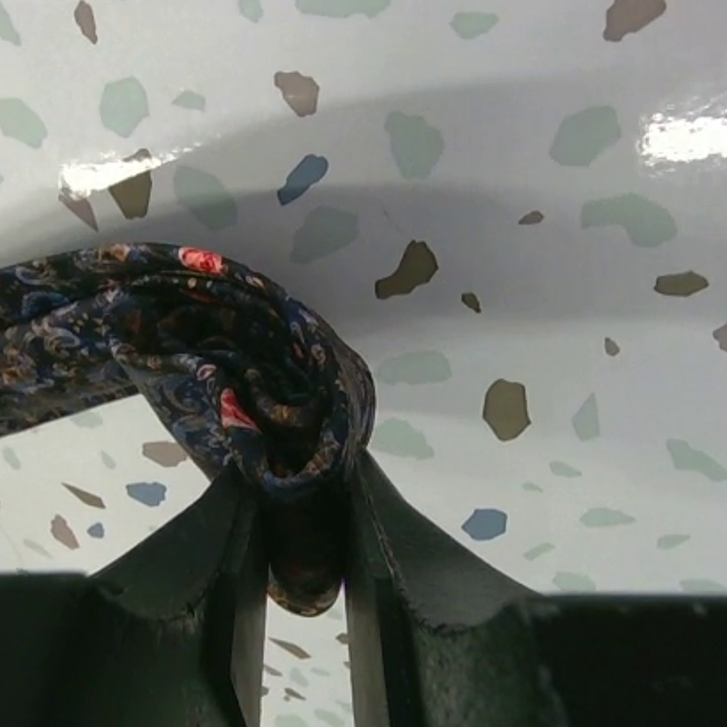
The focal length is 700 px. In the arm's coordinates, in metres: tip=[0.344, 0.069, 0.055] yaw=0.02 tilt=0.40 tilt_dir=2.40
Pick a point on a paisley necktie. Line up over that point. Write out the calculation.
Paisley necktie: pixel (246, 374)
Going straight down, the gripper lands at: (360, 344)
Gap right in the picture ≈ -0.013 m
Gap up in the picture ≈ 0.019 m, after correcting for the viewing angle (in raw pixels, the point is below the landing spot)
Picture right, in the arm's axes = (cos(yaw), sin(yaw)) = (cos(0.02), sin(0.02)) = (1.000, 0.020)
Picture up, in the arm's axes = (-sin(yaw), cos(yaw)) = (-0.020, 1.000)
Move = gap right · picture right + gap up · picture up = -0.013 · (1.000, 0.020) + 0.019 · (-0.020, 1.000) = (-0.013, 0.019) m
Goal = tip + move = (0.344, 0.069) + (-0.013, 0.019) = (0.331, 0.088) m
Length of the move = √((-0.013)² + 0.019²) = 0.023 m
Lined up already (within 0.02 m)? 0.023 ≥ 0.02, so no
